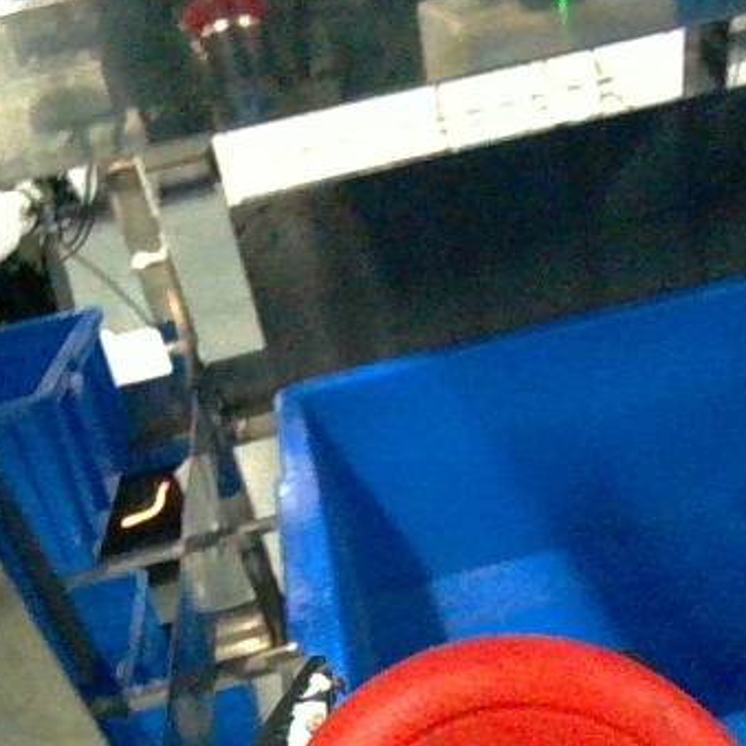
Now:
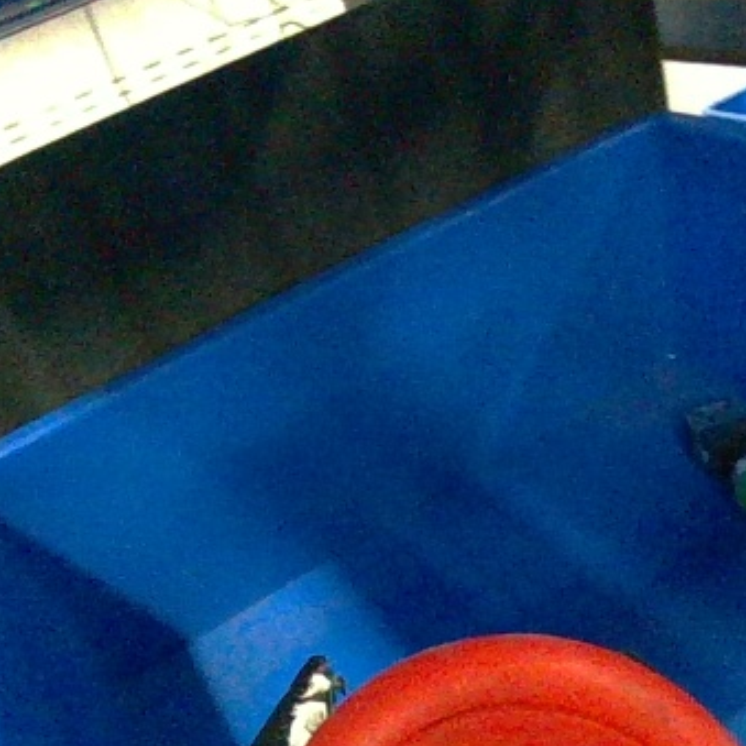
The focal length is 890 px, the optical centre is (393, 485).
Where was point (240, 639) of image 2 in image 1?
[473, 588]
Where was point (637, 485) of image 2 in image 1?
out of view
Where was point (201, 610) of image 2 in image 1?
[449, 556]
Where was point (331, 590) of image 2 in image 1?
[560, 572]
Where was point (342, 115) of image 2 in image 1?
[679, 177]
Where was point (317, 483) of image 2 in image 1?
[572, 477]
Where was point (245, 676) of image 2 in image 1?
[471, 618]
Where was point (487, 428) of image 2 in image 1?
[731, 472]
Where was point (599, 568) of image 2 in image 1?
out of view
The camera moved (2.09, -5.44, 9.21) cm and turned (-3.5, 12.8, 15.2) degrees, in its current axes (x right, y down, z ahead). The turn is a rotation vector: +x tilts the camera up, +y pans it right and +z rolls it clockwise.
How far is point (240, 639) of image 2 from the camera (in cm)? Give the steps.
Same point in image 1: (473, 588)
Lens distortion: small
Corrected for the turn = (473, 588) rotated by (3.5, -12.8, -15.2) degrees = (293, 536)
Parallax in y = 536 - 639 = -103 px
Pixels from centre = 536 - 485 = 51 px
Depth = (focal length * move down - pixels from centre * move ahead) / parallax = (890 * (-5.44) - 51 * 9.21) / (-103) = (-4841.6 - 469.71) / (-103) = -5311.31 / (-103) = 51.6 cm
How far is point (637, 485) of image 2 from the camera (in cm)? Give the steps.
Same point in image 1: out of view, so can't triangulate
Depth by eye ~ 52.9 cm
